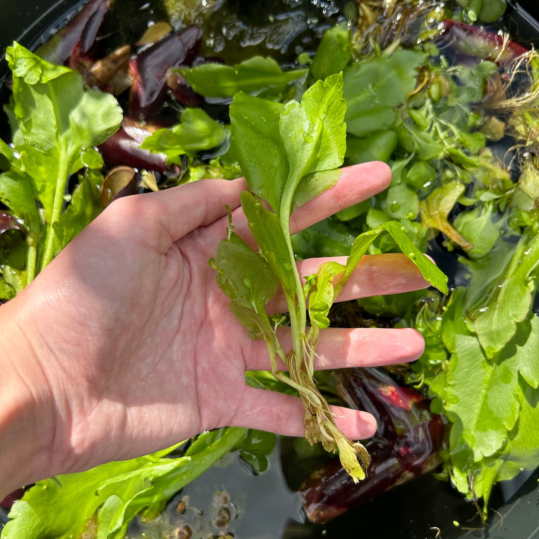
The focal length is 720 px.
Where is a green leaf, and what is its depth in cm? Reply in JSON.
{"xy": [53, 131], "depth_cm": 34.4}
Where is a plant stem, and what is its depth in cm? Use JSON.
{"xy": [300, 296], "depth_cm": 29.9}
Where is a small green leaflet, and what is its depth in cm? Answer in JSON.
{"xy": [241, 77], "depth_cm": 34.7}
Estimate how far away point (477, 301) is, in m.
0.351
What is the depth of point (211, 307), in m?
0.319
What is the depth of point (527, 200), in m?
0.352
